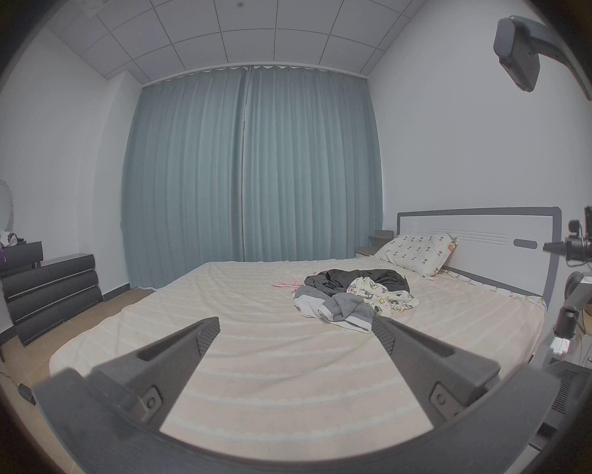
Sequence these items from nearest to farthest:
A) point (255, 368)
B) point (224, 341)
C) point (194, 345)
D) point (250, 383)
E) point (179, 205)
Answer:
point (194, 345) < point (250, 383) < point (255, 368) < point (224, 341) < point (179, 205)

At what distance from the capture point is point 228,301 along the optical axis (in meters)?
0.702

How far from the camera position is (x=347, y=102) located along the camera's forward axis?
171.3cm

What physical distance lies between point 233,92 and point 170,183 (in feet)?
4.364

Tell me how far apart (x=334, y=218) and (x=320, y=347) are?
1.544 m

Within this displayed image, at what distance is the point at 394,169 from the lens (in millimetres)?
1609

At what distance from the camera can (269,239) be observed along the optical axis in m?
1.737

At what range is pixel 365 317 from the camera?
0.515 m

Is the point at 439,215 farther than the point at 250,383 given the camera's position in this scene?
Yes

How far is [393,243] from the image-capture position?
1.382 m

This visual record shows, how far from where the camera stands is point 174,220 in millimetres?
1576

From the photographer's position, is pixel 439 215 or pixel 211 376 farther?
pixel 439 215

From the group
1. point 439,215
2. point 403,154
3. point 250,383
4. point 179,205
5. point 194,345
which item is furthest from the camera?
point 179,205

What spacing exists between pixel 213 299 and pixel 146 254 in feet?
5.381

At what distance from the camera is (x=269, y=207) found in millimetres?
1710

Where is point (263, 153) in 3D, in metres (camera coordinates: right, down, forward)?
(-0.355, -0.904, 1.646)

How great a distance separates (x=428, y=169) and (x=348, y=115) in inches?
48.13

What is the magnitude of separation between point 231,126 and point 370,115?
5.846 ft

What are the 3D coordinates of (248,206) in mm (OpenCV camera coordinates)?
(-503, -319, 1668)

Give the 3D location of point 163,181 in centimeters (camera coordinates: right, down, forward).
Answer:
(-152.7, -64.3, 151.2)

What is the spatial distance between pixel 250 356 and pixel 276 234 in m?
1.415

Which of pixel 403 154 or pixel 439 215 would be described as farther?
pixel 403 154

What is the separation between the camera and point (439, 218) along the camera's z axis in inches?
40.96
